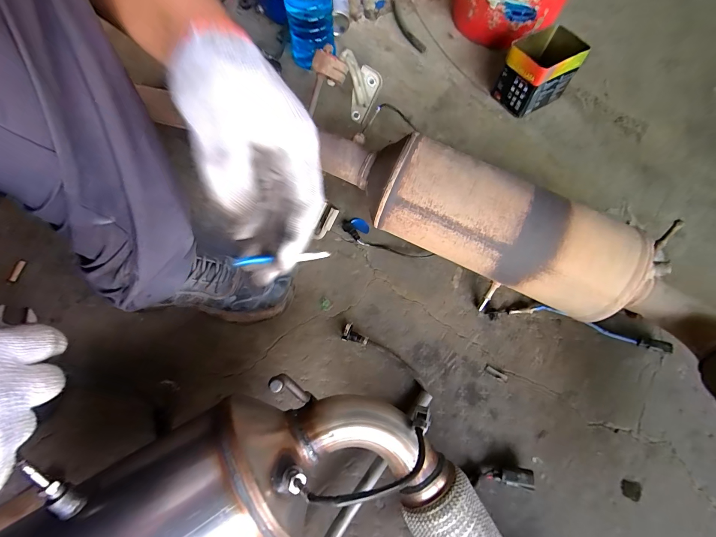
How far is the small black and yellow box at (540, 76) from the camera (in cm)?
69.1
